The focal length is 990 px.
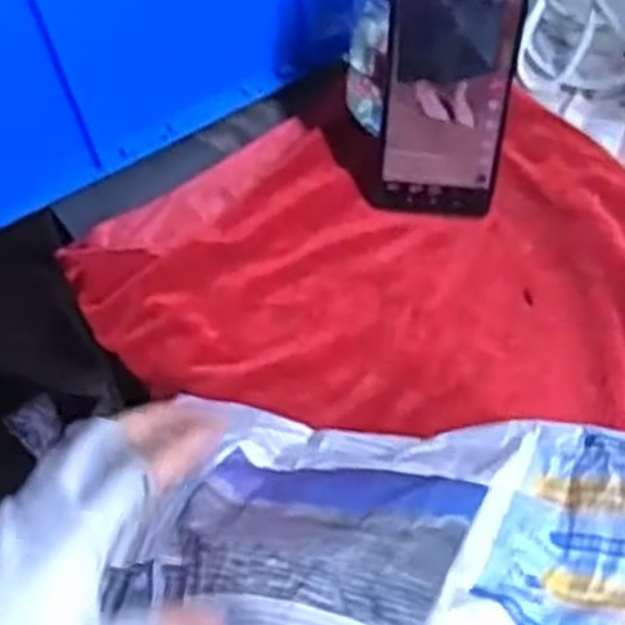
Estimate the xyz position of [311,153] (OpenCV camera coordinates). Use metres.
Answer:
(0.001, -0.106, 0.695)

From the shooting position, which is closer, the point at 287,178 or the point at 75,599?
the point at 75,599

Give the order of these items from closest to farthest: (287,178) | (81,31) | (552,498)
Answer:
(552,498) → (81,31) → (287,178)

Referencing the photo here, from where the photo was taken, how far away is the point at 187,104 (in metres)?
0.698

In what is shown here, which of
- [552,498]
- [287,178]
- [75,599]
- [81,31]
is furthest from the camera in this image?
[287,178]

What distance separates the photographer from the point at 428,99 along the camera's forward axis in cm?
62.6

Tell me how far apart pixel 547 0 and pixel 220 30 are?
0.834 feet

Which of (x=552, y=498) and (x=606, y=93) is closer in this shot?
(x=552, y=498)

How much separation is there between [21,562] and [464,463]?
0.234m

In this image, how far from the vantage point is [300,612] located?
1.367ft

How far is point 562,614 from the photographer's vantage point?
16.48 inches

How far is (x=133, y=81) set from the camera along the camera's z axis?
664mm

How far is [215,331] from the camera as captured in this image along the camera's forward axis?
24.59 inches

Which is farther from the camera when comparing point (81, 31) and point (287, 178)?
point (287, 178)

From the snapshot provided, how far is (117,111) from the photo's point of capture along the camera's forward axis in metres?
0.670

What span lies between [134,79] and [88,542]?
0.386m

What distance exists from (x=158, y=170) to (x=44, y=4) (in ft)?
0.451

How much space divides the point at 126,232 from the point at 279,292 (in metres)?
0.111

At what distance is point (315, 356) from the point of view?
2.028 ft

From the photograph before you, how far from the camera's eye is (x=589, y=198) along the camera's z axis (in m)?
0.664

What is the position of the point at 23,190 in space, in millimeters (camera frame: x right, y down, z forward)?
(-185, -76, 663)

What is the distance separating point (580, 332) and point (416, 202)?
14.1 cm

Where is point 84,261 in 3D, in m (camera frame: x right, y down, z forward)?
(-0.145, -0.030, 0.650)
